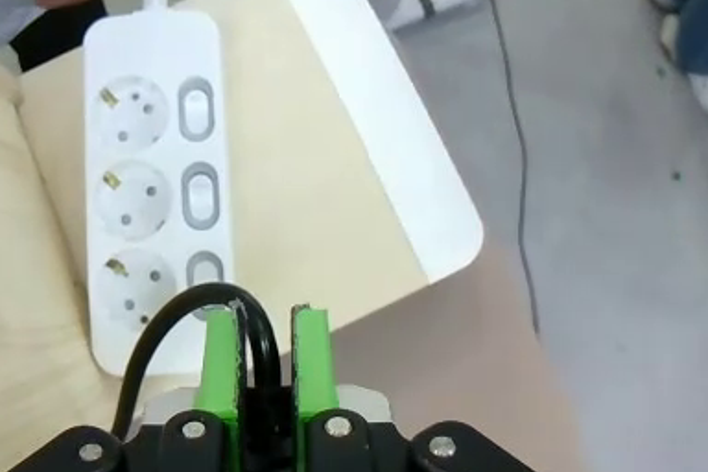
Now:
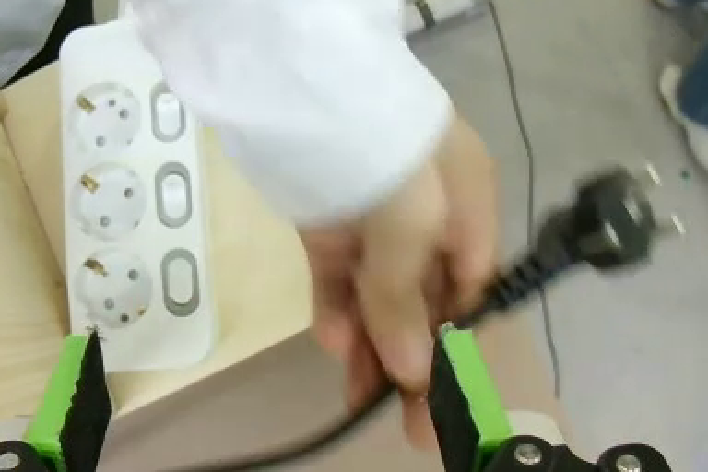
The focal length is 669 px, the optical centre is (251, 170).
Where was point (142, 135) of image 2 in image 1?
[169, 133]
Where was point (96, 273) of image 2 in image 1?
[117, 273]
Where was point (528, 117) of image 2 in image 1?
[524, 111]
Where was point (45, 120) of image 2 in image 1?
[64, 111]
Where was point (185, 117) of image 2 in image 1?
[214, 116]
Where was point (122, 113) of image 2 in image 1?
[146, 108]
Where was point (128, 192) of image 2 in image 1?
[151, 191]
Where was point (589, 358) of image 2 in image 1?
[576, 354]
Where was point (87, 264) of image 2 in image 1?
[108, 264]
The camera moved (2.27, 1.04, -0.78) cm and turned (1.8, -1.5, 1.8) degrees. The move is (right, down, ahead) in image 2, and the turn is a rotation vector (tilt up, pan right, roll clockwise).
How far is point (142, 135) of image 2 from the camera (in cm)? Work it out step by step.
In image 1: (169, 133)
Lens distortion: small
With the camera's turn undone = (169, 133) rotated by (-1.8, 1.5, -1.8) degrees = (186, 156)
Parallax in x = 186 − 142 = 44 px
Pixels from centre = 186 − 251 = -65 px
Depth = (focal length × move right − pixels from centre × move ahead) ÷ parallax = (669 × 2.27 − (-65) × (-0.78)) ÷ 44 = (1518.63 − 50.7) ÷ 44 = 1467.93 ÷ 44 = 33.4 cm
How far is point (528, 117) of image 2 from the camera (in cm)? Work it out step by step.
In image 1: (524, 111)
Lens distortion: too large to triangulate
Depth by eye ≈ 131.6 cm
